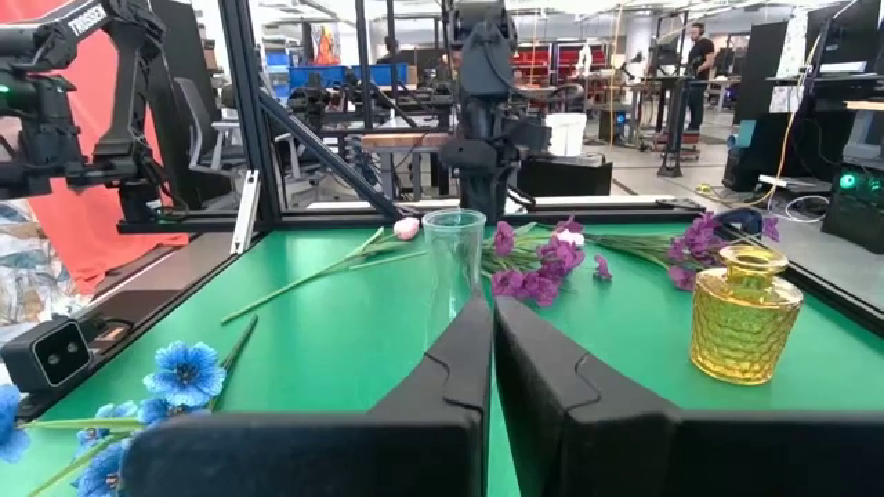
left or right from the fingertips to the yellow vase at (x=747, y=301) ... right
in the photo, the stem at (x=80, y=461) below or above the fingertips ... below
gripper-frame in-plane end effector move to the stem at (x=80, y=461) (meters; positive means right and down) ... (-0.248, 0.181)
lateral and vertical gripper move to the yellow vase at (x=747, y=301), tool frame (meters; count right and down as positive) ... (0.217, 0.099)
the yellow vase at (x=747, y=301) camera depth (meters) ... 0.330
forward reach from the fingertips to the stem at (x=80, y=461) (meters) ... 0.128
